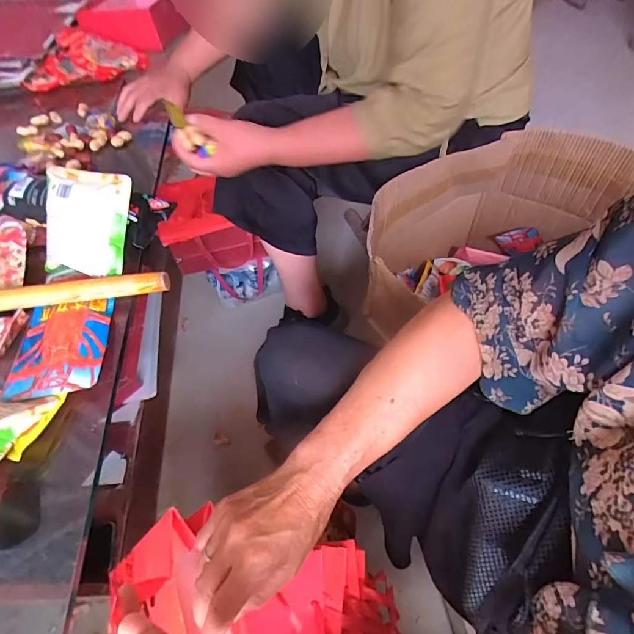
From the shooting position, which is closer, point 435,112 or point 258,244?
point 435,112

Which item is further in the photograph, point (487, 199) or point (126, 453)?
point (487, 199)

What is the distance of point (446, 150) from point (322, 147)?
0.255 m

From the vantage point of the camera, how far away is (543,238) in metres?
0.854

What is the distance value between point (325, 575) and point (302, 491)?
0.755 feet

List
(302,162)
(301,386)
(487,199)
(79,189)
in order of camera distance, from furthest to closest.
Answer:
1. (487,199)
2. (302,162)
3. (79,189)
4. (301,386)

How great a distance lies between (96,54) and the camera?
0.869 m

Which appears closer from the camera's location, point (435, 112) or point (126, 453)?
point (435, 112)

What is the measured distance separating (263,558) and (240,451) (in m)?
0.587

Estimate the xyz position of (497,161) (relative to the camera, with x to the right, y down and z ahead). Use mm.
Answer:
(339, -292, 723)

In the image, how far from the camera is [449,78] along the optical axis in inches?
18.84

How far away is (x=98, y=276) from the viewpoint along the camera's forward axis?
0.483 m

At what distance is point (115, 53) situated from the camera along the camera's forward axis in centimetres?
86.1

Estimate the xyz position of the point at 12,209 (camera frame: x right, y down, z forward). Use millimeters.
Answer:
(-409, -145, 513)

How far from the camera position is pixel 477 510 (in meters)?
0.340

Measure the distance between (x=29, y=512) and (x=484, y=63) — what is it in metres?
0.804

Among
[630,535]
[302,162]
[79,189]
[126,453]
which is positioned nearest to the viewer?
[630,535]

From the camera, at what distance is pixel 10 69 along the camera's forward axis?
2.666 feet

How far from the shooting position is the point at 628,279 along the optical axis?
0.240 m

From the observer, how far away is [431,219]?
2.721 ft

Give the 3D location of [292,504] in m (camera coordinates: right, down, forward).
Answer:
(-0.019, 0.150, 0.306)

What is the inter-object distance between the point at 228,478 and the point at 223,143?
65.3cm

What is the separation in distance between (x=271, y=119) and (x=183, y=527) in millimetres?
623
